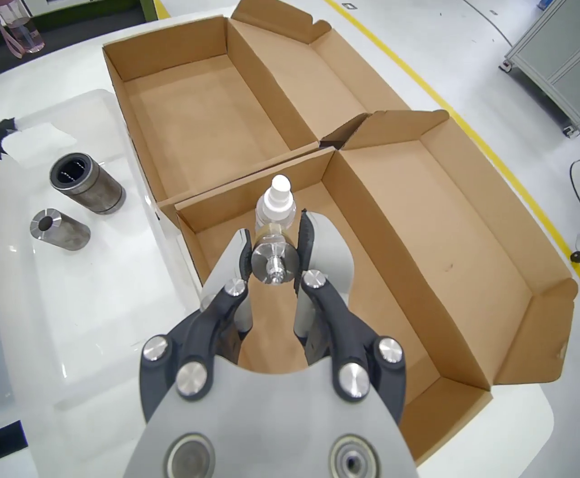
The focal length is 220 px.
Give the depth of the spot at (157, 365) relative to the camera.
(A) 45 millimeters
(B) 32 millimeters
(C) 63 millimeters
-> (C)
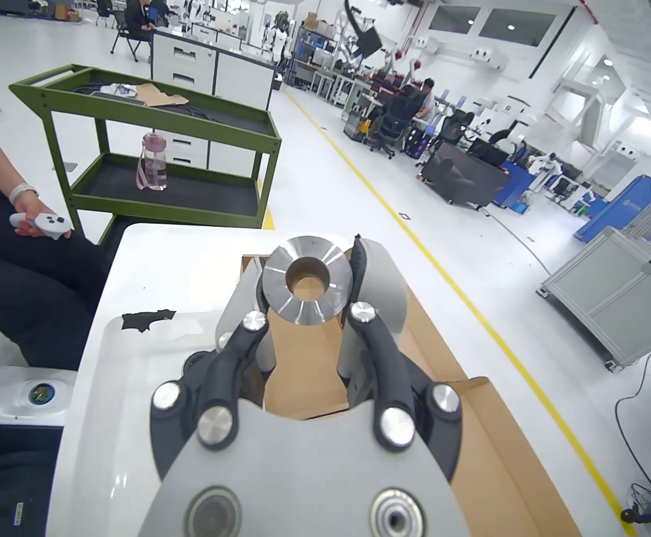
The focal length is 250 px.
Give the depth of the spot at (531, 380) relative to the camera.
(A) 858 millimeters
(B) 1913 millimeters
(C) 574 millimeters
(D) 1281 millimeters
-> (D)
